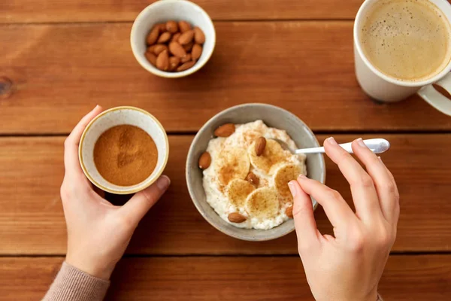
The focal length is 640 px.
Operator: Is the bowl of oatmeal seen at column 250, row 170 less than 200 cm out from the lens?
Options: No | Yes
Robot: Yes
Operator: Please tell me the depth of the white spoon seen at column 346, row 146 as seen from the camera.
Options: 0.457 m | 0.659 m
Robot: 0.659 m
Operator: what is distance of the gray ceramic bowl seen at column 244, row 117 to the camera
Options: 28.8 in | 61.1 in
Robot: 28.8 in
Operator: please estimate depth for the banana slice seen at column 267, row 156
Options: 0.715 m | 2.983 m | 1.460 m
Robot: 0.715 m
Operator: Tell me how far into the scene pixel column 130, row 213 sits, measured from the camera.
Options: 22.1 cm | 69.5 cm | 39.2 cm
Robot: 69.5 cm
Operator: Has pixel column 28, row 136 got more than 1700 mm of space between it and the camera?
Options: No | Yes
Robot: No
